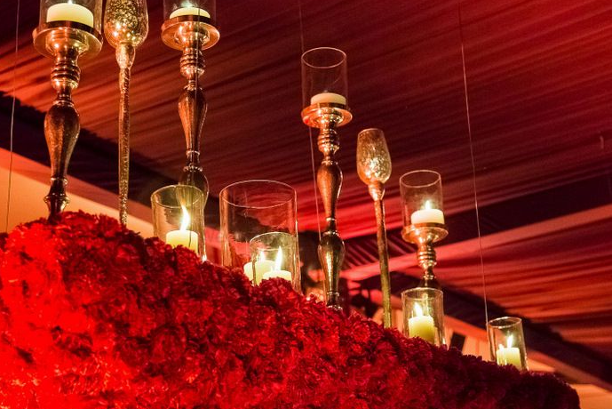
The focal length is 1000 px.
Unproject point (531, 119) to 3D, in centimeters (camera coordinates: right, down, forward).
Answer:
(95, -36, 428)

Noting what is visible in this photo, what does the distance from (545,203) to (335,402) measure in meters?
3.07

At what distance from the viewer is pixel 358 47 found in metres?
3.72

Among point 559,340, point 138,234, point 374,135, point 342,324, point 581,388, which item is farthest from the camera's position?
point 581,388

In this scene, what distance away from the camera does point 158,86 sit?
12.9 feet

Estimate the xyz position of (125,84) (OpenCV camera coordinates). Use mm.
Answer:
(-418, -277, 2299)

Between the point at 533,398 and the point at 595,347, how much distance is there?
5.64 meters

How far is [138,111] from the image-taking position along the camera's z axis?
4.14 metres

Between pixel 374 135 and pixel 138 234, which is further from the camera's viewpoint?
pixel 374 135

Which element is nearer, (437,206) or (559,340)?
(437,206)

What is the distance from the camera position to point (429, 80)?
13.0 ft

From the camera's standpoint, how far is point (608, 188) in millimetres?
4886

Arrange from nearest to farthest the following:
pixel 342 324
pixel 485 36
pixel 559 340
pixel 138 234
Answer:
pixel 138 234
pixel 342 324
pixel 485 36
pixel 559 340

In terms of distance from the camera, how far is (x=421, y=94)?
406 centimetres

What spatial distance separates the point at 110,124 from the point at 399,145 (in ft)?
4.19

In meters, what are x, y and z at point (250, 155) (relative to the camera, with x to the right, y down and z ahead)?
(-0.25, -0.23, 4.59)

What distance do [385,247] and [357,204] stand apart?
2.18 meters

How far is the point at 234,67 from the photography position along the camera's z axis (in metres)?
3.81

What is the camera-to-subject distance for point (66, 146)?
211 cm

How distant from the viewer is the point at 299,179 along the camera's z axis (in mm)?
4835

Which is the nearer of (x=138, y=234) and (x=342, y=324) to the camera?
(x=138, y=234)

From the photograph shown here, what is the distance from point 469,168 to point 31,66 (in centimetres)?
209

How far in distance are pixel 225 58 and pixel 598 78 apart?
1.47 metres
